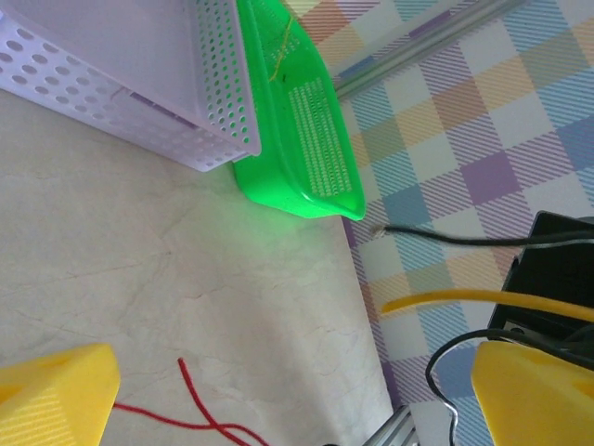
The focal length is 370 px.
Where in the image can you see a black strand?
[445, 237]

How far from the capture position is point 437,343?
74.1 cm

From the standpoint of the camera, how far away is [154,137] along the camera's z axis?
1.157 ft

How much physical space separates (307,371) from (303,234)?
0.723 feet

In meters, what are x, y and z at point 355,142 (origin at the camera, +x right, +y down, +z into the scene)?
(0.157, -0.199, 0.891)

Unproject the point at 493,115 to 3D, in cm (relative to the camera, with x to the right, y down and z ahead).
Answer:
(41.1, -22.1, 73.8)

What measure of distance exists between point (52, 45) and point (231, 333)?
297mm

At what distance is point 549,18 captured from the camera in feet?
2.306

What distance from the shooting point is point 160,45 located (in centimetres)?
45.1

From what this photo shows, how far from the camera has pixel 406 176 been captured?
81.6 centimetres

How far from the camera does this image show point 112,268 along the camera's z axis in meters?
0.302

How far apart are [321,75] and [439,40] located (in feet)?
0.976

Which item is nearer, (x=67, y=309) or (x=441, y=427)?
(x=67, y=309)

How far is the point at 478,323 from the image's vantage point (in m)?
0.708

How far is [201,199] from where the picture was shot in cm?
42.6

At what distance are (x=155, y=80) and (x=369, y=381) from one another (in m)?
0.576

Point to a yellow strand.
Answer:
(464,295)

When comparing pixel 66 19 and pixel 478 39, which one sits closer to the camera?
pixel 66 19

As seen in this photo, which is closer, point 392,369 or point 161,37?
point 161,37
